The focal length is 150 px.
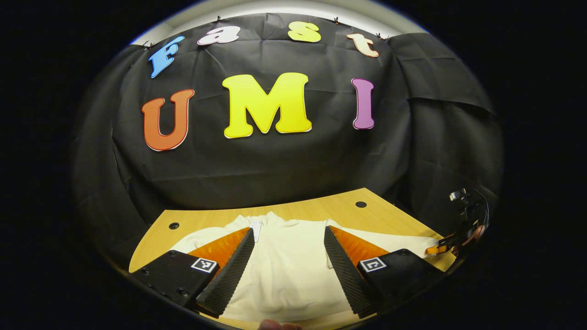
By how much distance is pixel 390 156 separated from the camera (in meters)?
0.694

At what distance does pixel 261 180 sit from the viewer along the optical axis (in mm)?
593

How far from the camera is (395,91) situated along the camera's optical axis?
575 mm

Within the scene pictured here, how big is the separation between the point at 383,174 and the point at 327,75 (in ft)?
2.167

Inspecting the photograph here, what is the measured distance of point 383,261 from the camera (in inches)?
2.40

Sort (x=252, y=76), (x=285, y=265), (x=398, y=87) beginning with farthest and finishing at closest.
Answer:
(x=398, y=87) → (x=252, y=76) → (x=285, y=265)

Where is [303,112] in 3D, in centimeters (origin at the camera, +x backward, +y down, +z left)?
(-54.5, -25.0, -4.4)

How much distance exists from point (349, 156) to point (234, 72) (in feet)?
2.186

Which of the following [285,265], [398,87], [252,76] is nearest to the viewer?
[285,265]

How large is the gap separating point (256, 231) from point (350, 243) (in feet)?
1.333

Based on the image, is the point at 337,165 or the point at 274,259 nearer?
the point at 274,259

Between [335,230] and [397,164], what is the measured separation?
0.837 meters

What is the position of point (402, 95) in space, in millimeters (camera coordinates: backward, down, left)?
(-586, -496, -658)

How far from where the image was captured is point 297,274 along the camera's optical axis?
25.2 centimetres

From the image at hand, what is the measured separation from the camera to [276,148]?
566 mm

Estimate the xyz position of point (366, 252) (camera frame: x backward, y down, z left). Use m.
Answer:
(-0.083, 0.073, -0.056)

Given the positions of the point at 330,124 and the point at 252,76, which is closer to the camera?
the point at 252,76

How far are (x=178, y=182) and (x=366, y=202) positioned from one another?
857mm

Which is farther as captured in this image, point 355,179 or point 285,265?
point 355,179

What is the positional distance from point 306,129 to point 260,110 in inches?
7.94

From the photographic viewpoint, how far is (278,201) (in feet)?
2.106

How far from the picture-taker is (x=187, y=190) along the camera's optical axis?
527mm

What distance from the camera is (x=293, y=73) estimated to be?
48.0 cm
